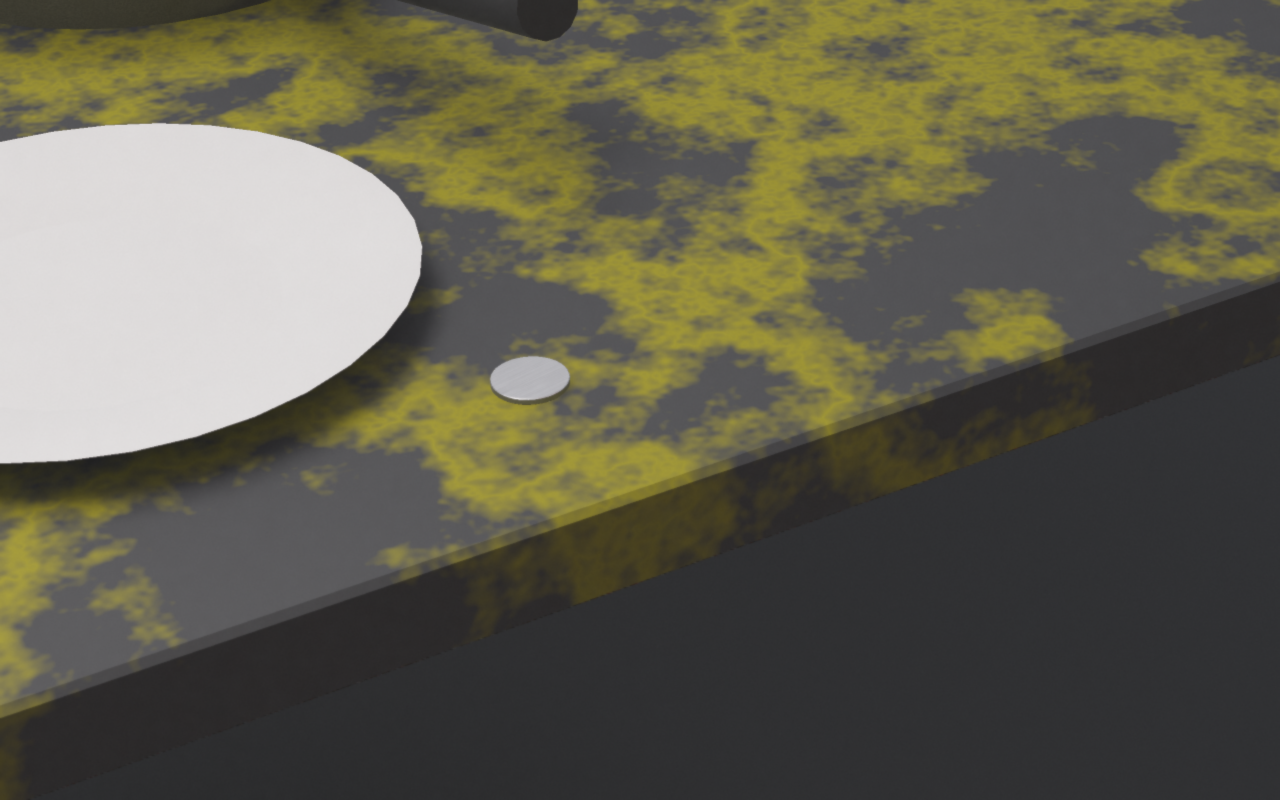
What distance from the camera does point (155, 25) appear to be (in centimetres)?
90.4

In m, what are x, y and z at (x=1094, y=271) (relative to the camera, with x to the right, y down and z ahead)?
(0.132, -0.037, 0.741)

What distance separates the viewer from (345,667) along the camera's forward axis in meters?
0.632

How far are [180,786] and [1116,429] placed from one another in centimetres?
89.0

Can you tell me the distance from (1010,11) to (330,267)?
0.946 feet

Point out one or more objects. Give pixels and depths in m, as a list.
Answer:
- coin [530,380]: 0.696 m

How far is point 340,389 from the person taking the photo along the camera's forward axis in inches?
27.49

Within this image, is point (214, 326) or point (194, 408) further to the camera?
point (214, 326)

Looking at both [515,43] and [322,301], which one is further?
[515,43]

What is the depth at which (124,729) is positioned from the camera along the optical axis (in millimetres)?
607

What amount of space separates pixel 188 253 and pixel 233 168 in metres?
0.041

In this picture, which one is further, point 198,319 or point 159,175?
point 159,175

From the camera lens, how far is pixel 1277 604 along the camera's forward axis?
2048 mm

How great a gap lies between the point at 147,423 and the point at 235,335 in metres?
0.059

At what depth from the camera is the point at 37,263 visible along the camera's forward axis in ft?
2.473

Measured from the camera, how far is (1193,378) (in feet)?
2.422

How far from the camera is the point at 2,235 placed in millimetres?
767

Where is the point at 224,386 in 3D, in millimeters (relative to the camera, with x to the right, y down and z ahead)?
(-111, -4, 681)
